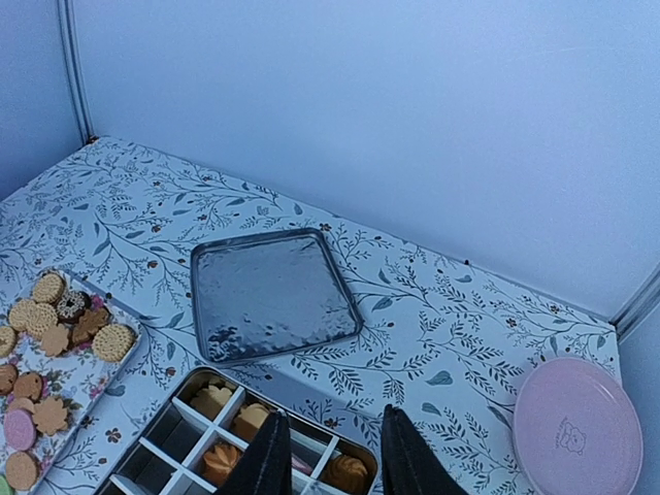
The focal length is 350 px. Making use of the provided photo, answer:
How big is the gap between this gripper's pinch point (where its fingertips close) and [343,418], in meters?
0.25

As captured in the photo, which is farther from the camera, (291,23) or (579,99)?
(291,23)

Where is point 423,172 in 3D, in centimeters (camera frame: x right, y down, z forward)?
(12.6, -10.0, 46.4)

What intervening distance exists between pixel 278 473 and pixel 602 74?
18.09 inches

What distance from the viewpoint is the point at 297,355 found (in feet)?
1.19

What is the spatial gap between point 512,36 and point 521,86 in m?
0.06

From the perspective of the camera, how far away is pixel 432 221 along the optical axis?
1.654 ft

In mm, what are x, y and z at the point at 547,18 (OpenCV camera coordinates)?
(237, -250, 279)

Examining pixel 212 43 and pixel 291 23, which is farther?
pixel 212 43

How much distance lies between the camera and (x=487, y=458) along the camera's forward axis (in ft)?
0.94

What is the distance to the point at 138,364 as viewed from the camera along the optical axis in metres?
0.33

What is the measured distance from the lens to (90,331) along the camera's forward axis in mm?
326

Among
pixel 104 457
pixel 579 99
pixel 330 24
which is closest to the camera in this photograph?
pixel 104 457

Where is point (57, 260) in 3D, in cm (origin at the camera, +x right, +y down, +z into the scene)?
(-40.4, 2.2, 40.9)

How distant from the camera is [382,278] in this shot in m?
0.46

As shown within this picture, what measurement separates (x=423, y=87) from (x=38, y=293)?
0.56 metres

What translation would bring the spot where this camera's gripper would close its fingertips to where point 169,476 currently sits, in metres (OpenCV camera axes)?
(-0.145, 0.153, 0.149)

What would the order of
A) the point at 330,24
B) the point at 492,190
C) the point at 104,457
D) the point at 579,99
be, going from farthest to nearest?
the point at 492,190 > the point at 330,24 > the point at 579,99 > the point at 104,457

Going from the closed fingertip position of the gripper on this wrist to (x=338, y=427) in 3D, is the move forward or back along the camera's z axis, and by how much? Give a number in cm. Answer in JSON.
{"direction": "forward", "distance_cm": 21.5}

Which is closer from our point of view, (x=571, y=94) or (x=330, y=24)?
(x=571, y=94)

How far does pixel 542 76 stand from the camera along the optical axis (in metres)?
0.32

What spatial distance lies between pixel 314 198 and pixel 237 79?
0.744 ft

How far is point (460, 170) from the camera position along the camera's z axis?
17.27 inches

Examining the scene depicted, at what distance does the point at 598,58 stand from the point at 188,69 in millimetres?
593

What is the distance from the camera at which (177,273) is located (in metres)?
0.42

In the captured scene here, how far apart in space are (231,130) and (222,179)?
0.294 feet

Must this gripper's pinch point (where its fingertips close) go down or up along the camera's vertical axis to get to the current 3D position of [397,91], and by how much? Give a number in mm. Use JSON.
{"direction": "up", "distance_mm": 247}
